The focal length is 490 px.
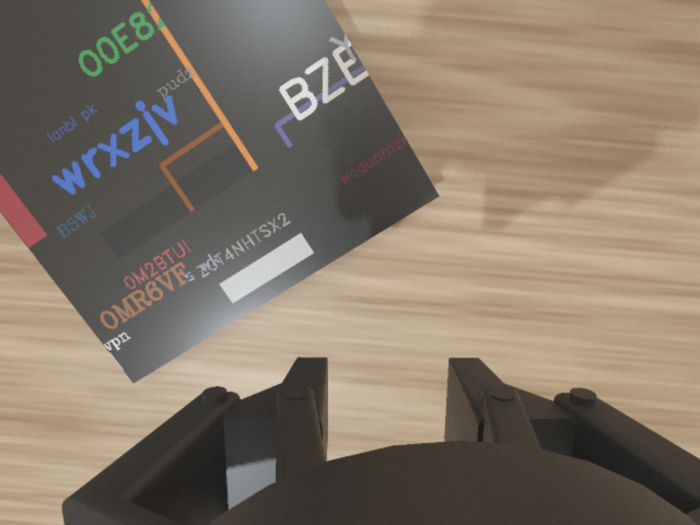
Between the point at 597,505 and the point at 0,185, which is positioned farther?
the point at 0,185

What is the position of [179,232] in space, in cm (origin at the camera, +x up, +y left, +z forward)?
(1.1, 6.2, 17.7)

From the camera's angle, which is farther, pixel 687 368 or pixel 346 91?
pixel 687 368

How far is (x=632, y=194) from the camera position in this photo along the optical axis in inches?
7.14

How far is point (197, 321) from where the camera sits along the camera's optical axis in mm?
184

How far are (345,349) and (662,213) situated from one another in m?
0.131

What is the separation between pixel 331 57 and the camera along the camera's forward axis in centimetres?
16.3

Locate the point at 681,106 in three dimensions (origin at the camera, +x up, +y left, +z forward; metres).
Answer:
(0.056, -0.119, 0.174)

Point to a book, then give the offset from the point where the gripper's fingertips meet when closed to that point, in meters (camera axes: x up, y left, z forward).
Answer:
(190, 159), offset (0.069, 0.065, 0.055)

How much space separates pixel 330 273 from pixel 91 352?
10.3 cm

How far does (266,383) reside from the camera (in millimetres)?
200

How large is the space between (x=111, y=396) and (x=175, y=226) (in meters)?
0.082

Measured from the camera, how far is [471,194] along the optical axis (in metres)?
0.182

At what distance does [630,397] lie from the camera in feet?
0.654

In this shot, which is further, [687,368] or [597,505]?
[687,368]

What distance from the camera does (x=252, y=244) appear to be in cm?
17.7

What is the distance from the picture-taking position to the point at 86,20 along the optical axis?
16.2 centimetres

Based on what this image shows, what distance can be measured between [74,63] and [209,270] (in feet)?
0.271
